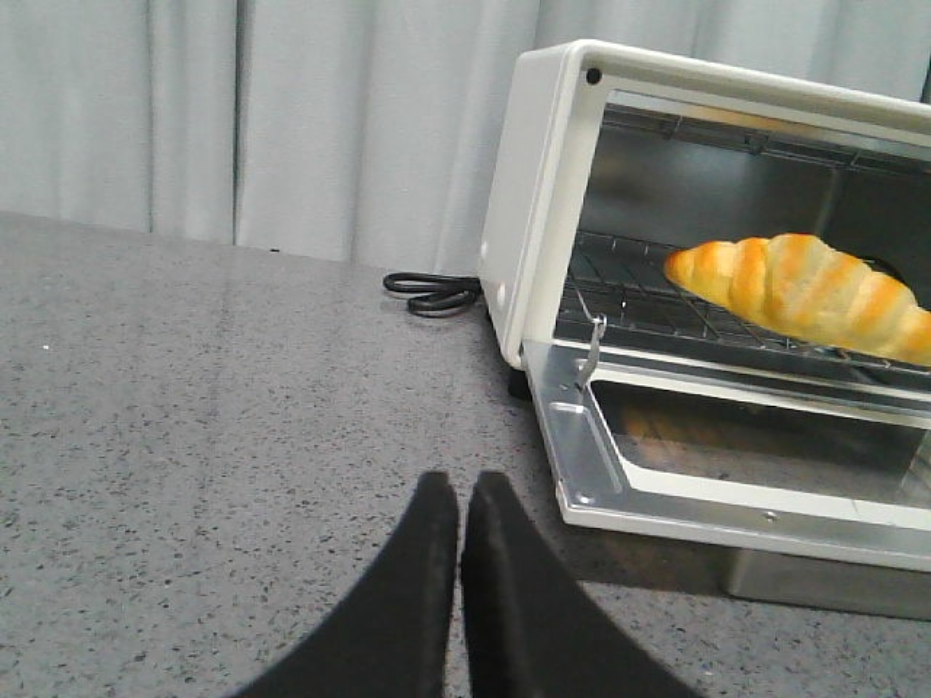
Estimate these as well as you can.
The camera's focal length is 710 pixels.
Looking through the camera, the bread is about 0.38 meters away.
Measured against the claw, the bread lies right.
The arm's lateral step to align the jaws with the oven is 0.12 meters right.
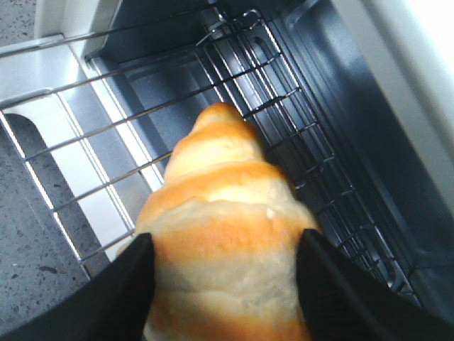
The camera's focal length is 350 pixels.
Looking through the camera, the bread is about 0.11 meters away.
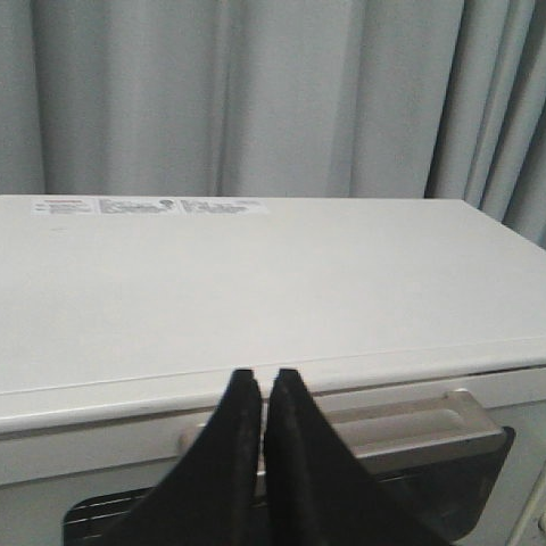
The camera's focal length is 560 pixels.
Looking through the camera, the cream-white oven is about 0.27 meters away.
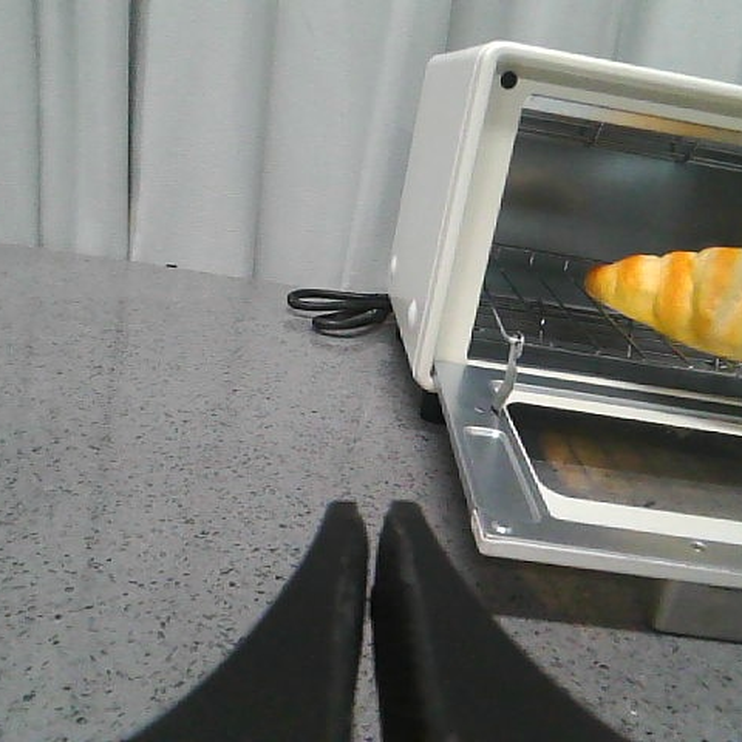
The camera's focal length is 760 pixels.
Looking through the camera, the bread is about 0.38 meters away.
